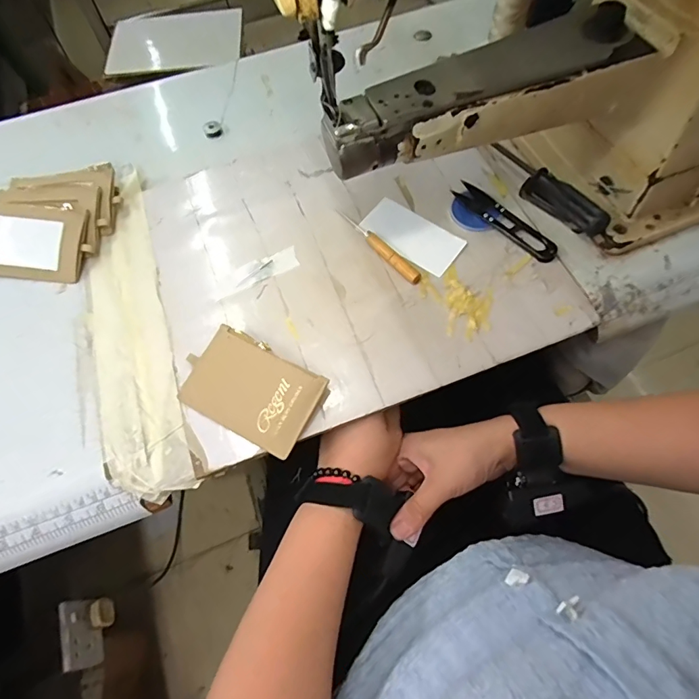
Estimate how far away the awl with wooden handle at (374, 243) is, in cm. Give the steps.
Edge pixels: (339, 211), (419, 282)
Physical span ≈ 10.4 cm
Apparent span = √((419 − 339)² + (282 − 211)²) = 107 px
Focal length ≈ 450 px
Depth = focal length × physical span ÷ apparent span = 450 × 10.4 ÷ 107 = 43.7 cm
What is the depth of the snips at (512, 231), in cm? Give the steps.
Edge pixels: (451, 190), (549, 262)
Physical span ≈ 11.9 cm
Apparent span = √((549 − 451)² + (262 − 190)²) = 122 px
Depth = focal length × physical span ÷ apparent span = 450 × 11.9 ÷ 122 = 43.9 cm
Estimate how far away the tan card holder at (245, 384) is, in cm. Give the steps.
Edge pixels: (189, 356), (308, 424)
Physical span ≈ 11.5 cm
Apparent span = √((308 − 189)² + (424 − 356)²) = 137 px
Depth = focal length × physical span ÷ apparent span = 450 × 11.5 ÷ 137 = 37.8 cm
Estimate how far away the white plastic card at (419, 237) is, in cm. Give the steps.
Edge pixels: (368, 213), (454, 261)
Physical span ≈ 9.7 cm
Apparent span = √((454 − 368)² + (261 − 213)²) = 98 px
Depth = focal length × physical span ÷ apparent span = 450 × 9.7 ÷ 98 = 44.5 cm
